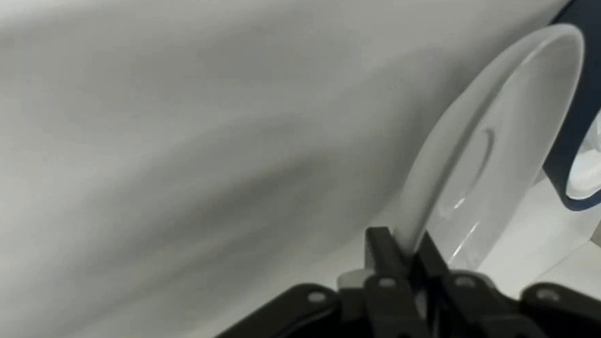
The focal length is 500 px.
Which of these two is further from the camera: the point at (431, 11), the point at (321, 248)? point at (321, 248)
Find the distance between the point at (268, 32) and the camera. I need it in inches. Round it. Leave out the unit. 8
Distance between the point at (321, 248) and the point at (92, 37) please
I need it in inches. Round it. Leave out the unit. 8
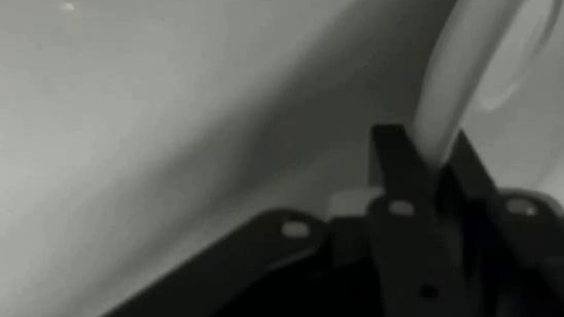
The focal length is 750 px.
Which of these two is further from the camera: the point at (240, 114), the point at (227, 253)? point at (240, 114)
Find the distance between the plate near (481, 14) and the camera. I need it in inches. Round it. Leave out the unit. 6
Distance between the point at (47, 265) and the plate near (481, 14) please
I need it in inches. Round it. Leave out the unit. 4
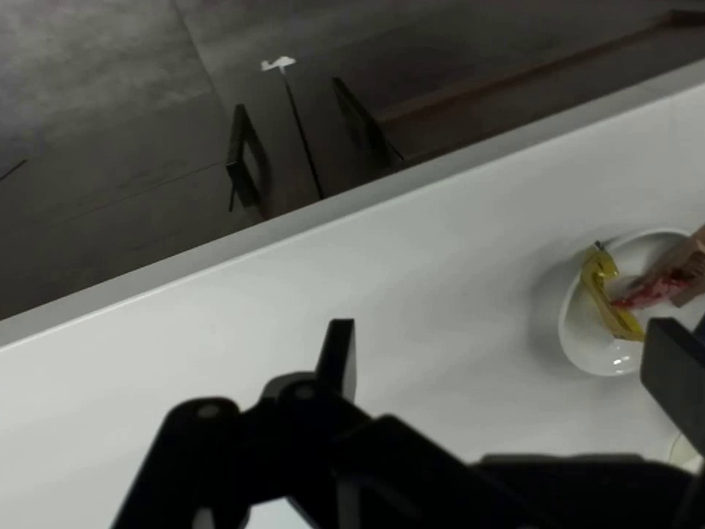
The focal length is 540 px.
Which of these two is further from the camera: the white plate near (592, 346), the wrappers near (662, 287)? white plate
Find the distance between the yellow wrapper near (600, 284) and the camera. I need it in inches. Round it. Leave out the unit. 13
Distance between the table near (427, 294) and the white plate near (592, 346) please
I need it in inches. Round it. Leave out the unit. 6
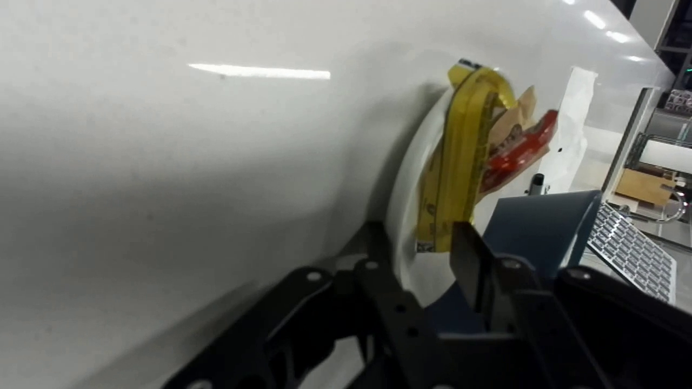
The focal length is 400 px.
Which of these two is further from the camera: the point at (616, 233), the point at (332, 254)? point at (616, 233)
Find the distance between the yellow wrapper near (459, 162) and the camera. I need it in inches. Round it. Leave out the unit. 6
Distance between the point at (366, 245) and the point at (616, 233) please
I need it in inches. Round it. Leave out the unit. 32
